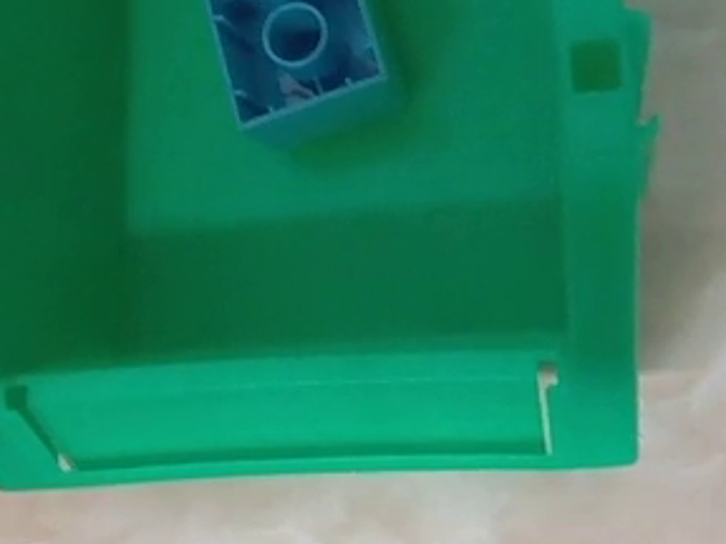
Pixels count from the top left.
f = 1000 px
[request] Is the green bin at (321, 409) nearer the camera than the spot at (475, 268), or is it the reverse?
[reply] green bin at (321, 409)
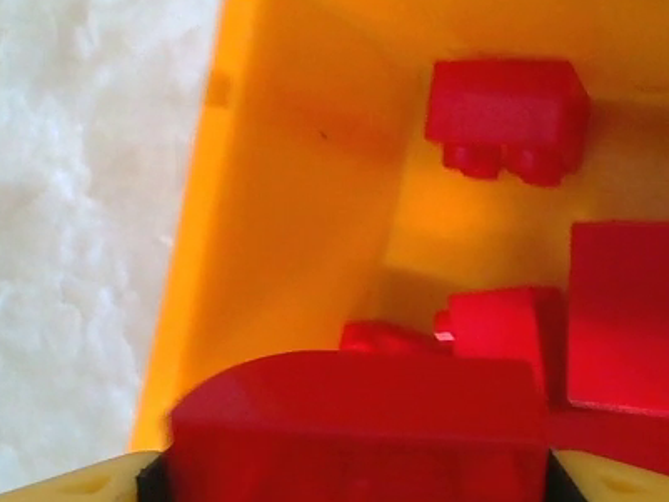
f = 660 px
[request] Is the spot at (282, 32) nearer the camera than the red lego at (352, 429), or is it the reverse?
[reply] red lego at (352, 429)
